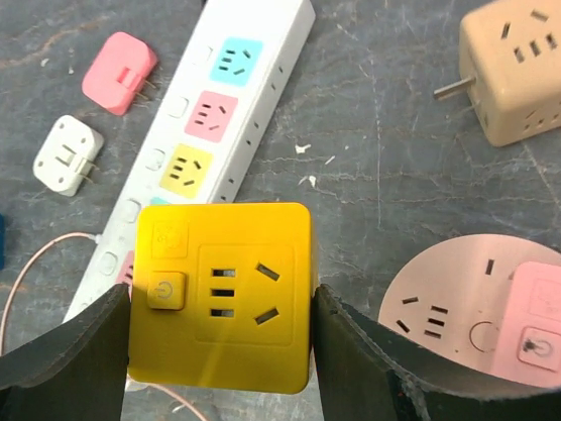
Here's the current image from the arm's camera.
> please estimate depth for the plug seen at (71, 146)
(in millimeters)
384
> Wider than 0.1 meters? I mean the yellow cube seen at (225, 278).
No
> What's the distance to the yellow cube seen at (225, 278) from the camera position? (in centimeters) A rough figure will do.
13
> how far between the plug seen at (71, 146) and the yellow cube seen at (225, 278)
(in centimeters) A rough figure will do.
30
